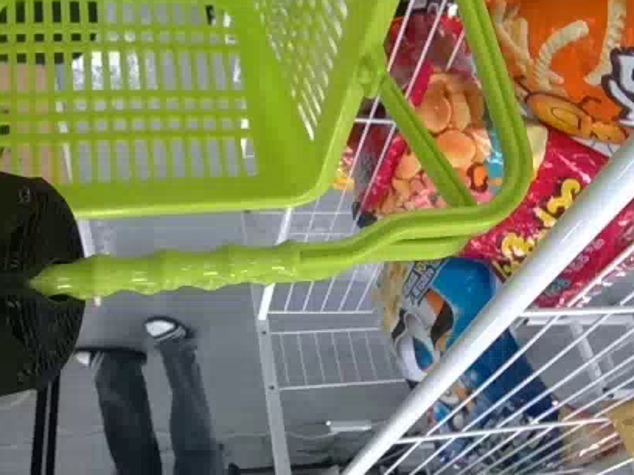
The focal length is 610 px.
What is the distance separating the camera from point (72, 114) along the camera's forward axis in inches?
13.60

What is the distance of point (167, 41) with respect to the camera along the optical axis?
1.299 ft

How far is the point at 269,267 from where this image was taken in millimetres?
175

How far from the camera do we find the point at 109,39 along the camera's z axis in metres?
0.383

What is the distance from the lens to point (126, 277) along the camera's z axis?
157 mm

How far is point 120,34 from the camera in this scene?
15.24 inches

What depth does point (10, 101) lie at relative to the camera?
13.41 inches

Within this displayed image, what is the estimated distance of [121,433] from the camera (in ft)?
5.758

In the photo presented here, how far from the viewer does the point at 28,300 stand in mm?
151
